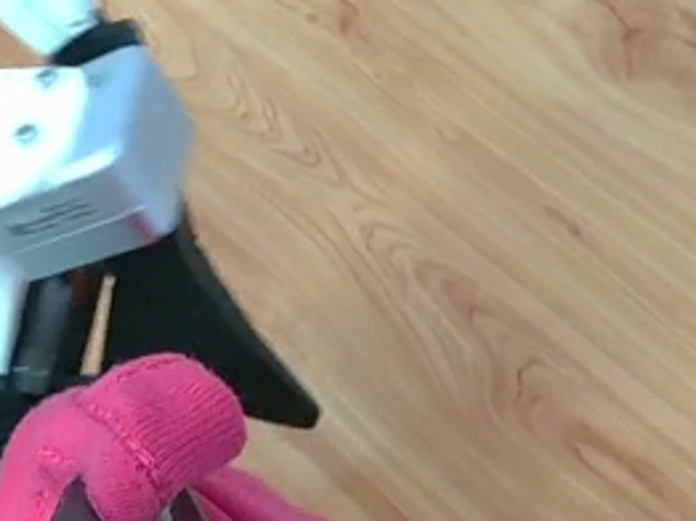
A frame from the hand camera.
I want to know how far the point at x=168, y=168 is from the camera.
23.3 cm.
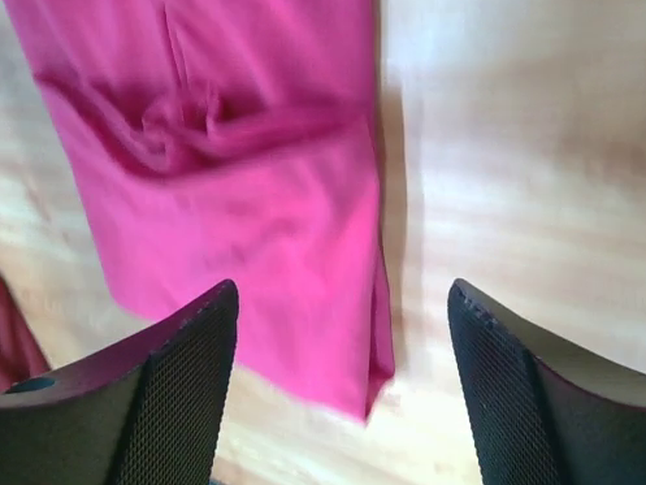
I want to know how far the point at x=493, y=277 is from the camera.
20.6 cm.
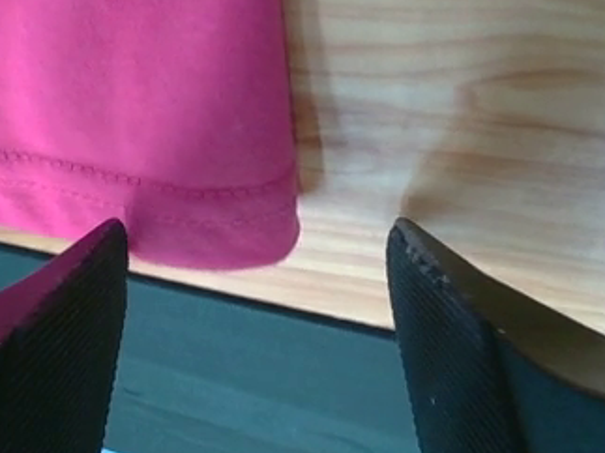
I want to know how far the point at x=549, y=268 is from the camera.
14.7 cm.
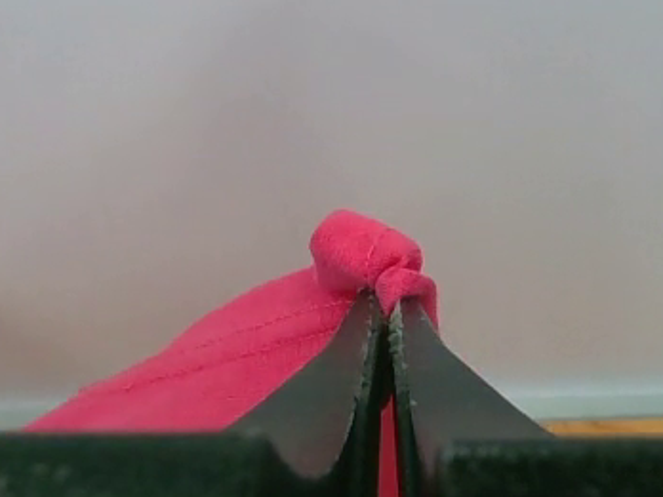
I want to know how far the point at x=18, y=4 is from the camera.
43.8 cm.
